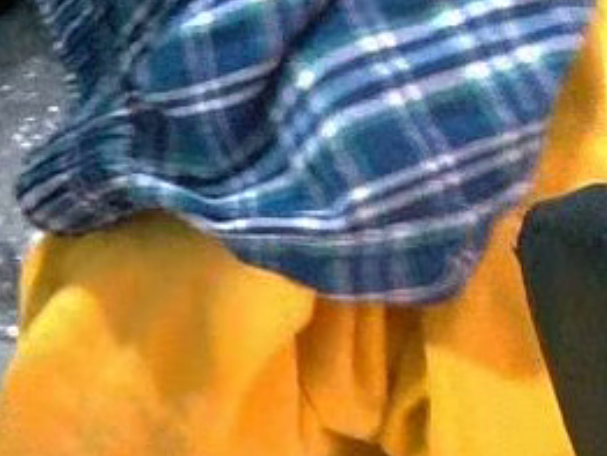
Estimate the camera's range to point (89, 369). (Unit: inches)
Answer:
7.7 in
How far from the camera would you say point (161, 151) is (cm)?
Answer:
17.7 cm
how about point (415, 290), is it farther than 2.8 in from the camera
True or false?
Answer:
true
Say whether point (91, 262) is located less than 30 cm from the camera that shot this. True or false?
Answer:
true
